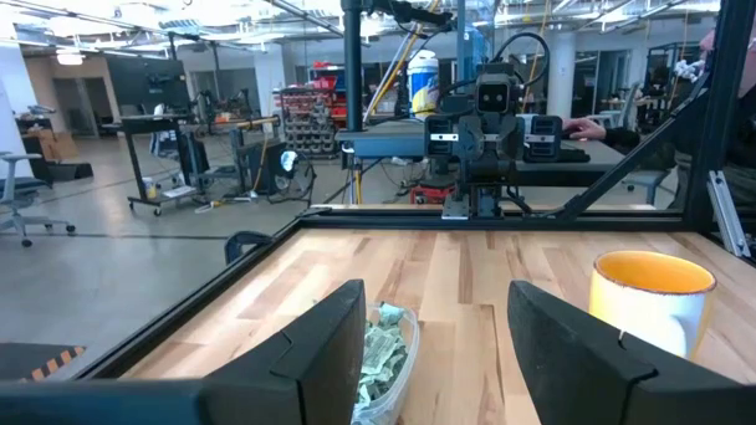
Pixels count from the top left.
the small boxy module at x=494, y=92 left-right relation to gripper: Right
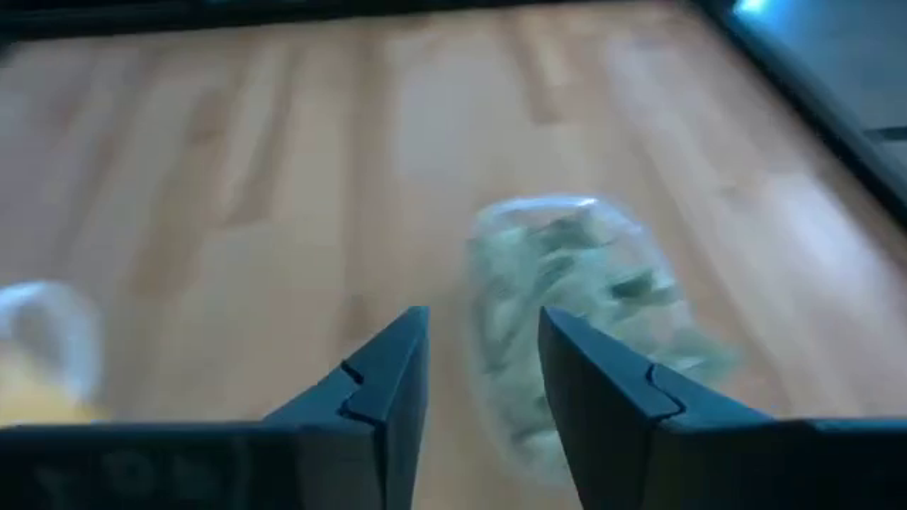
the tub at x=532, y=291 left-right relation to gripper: Right
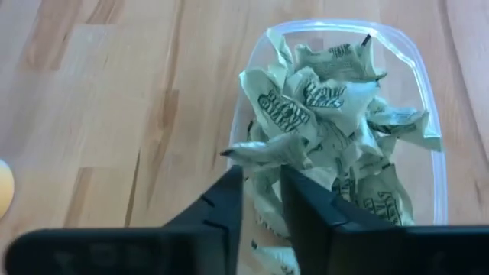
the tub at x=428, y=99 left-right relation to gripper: Right
